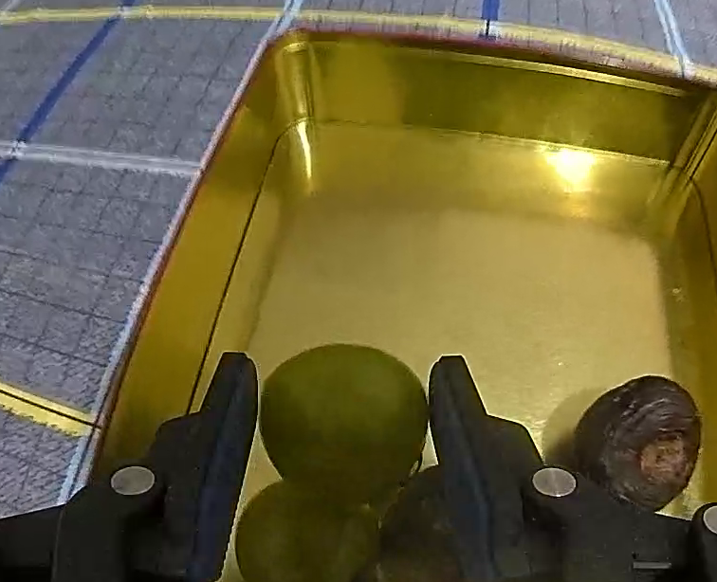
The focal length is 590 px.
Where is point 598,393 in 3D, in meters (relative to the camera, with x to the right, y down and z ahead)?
(0.076, 0.034, 0.174)

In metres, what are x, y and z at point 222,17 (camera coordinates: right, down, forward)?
(-0.072, -0.142, 0.275)

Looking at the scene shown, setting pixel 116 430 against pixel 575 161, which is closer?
pixel 116 430

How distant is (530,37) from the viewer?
10.19 inches

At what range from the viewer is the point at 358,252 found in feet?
0.66

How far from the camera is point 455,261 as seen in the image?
19.9 centimetres

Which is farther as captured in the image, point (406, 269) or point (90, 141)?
point (90, 141)

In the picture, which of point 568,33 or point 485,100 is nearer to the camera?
point 485,100

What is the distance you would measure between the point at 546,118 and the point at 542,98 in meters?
0.01

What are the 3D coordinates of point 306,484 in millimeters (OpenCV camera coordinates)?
(-10, 41, 117)

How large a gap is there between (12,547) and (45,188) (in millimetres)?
195

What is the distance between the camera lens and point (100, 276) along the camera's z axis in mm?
201

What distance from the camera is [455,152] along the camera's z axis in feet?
0.72

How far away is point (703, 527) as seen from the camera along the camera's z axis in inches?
2.71

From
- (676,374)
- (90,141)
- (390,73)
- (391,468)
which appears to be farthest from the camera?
(90,141)

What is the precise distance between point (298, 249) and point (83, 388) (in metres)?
0.09

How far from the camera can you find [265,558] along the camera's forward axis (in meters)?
0.13

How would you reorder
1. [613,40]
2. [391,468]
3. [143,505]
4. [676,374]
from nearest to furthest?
1. [143,505]
2. [391,468]
3. [676,374]
4. [613,40]

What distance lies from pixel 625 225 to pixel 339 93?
0.395 feet

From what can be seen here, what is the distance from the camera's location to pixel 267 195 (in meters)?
0.21

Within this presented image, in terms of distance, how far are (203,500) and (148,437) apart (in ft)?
0.23

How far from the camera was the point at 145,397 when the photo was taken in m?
0.14

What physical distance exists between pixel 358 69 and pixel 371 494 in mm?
148
